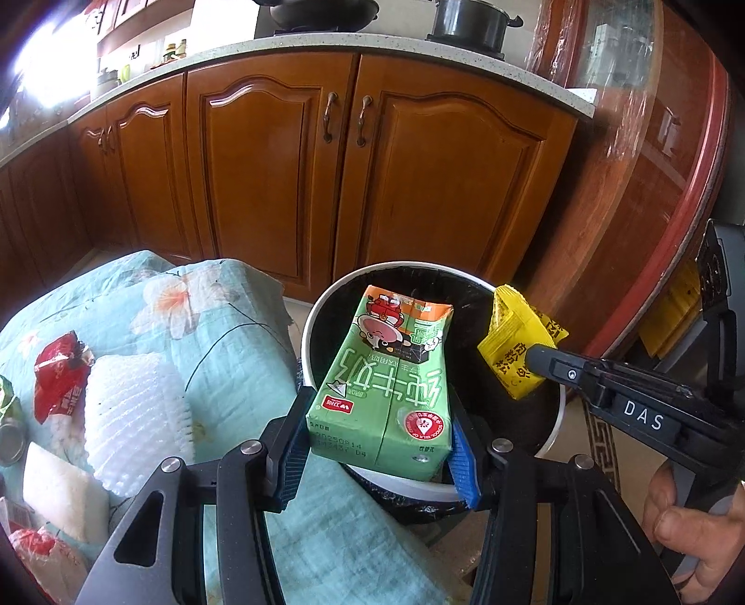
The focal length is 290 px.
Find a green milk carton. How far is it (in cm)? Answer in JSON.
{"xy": [378, 412], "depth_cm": 9.5}
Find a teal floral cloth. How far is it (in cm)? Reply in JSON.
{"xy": [215, 318], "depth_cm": 22.0}
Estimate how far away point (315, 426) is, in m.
0.090
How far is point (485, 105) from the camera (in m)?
0.410
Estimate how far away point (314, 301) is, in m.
0.864
